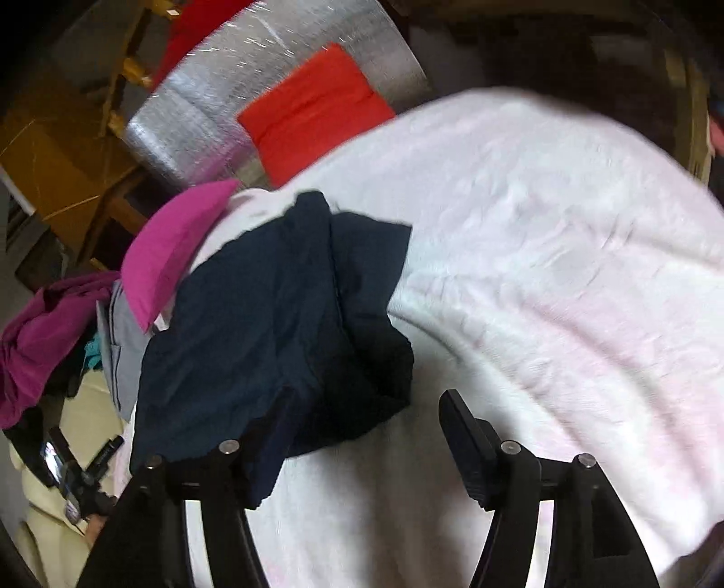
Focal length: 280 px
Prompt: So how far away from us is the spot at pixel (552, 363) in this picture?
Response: 0.134 meters

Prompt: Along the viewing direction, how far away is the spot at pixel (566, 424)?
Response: 0.115 meters

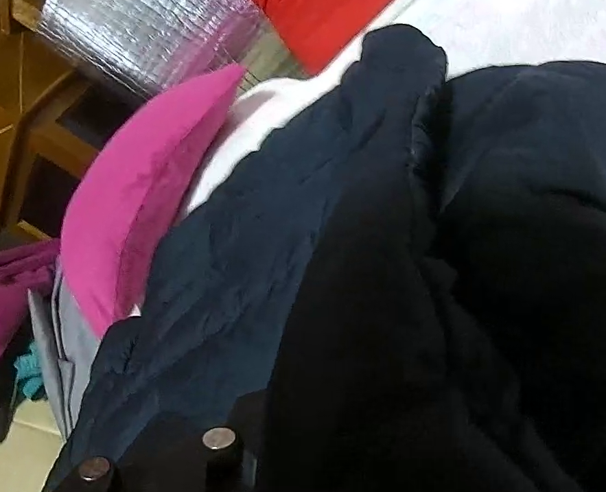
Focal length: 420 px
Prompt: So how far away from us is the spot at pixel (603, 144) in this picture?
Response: 0.123 meters

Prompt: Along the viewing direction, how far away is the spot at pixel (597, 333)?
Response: 0.087 meters

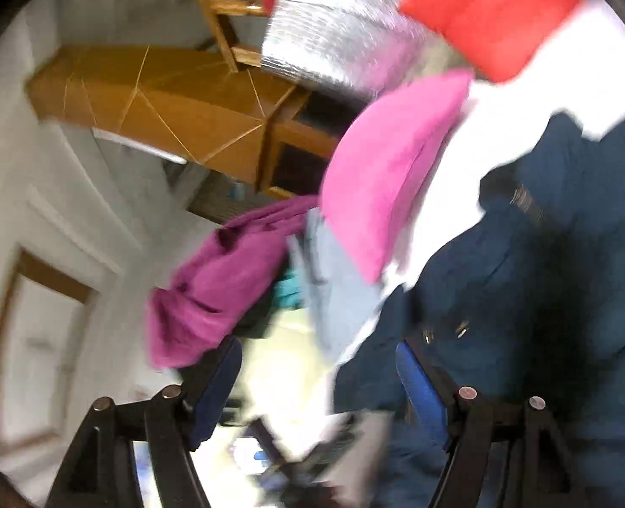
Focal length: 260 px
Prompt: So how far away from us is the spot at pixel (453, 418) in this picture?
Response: 0.063 meters

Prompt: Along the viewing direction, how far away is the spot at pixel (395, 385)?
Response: 0.272 meters

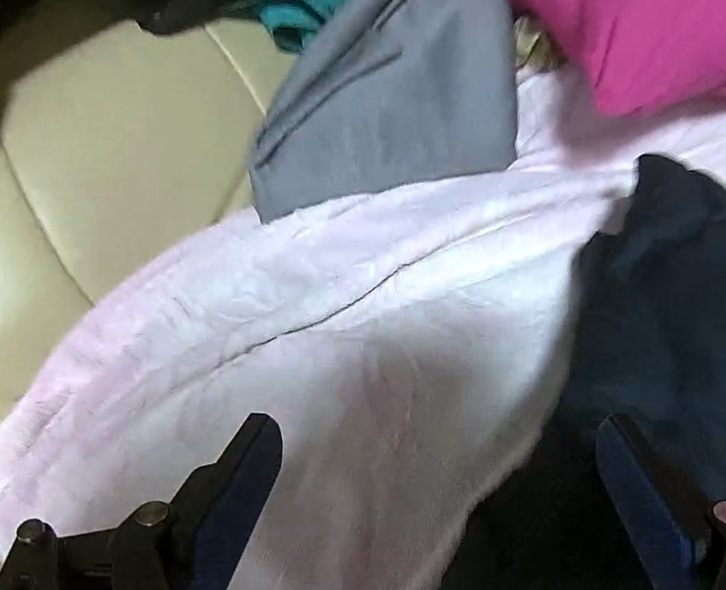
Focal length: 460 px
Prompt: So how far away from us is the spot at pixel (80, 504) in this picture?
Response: 0.227 meters

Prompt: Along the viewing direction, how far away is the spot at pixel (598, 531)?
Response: 0.115 meters

